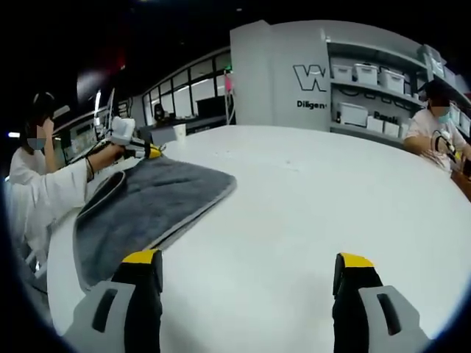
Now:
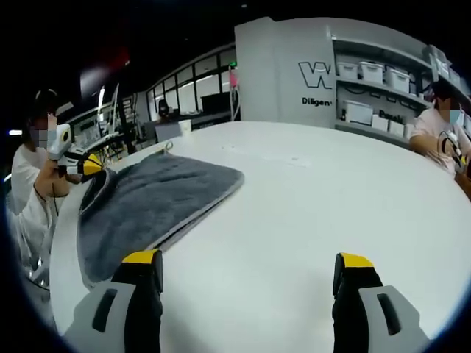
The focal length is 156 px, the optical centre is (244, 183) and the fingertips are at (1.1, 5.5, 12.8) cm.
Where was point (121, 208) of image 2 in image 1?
[116, 213]
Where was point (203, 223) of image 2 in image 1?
[196, 227]
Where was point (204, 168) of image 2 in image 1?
[198, 173]
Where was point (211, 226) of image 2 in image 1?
[205, 229]
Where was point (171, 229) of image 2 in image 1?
[165, 233]
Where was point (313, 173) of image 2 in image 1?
[306, 177]
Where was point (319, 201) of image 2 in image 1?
[313, 204]
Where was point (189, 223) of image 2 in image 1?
[182, 227]
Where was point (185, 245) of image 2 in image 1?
[179, 248]
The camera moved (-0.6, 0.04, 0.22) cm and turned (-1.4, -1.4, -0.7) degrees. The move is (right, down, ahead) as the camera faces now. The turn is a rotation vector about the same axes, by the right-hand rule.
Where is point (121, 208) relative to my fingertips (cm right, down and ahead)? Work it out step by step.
In image 1: (116, 213)
Lens distortion: too large to triangulate
Estimated depth ≈ 21.5 cm
Right of the camera ≈ -22.4 cm
Down from the camera ≈ 4.5 cm
From the fingertips = (right, down, depth) - fingertips = (-22.4, 4.5, 21.5) - (1.1, 5.5, 12.8) = (-23.5, -1.0, 8.7) cm
If I closed now, would that point be between the fingertips? no
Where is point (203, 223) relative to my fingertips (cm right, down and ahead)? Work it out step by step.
In image 1: (196, 227)
Lens distortion: small
Without the rotation = (196, 227) rotated by (1.4, 1.4, 0.7) degrees = (200, 222)
Shift in x = 200 - 203 = -3 px, too small to triangulate
Estimated depth ≈ 19.5 cm
Right of the camera ≈ -5.4 cm
Down from the camera ≈ 5.2 cm
From the fingertips = (right, down, depth) - fingertips = (-5.4, 5.2, 19.5) - (1.1, 5.5, 12.8) = (-6.5, -0.3, 6.7) cm
If I closed now, would that point be between the fingertips? no
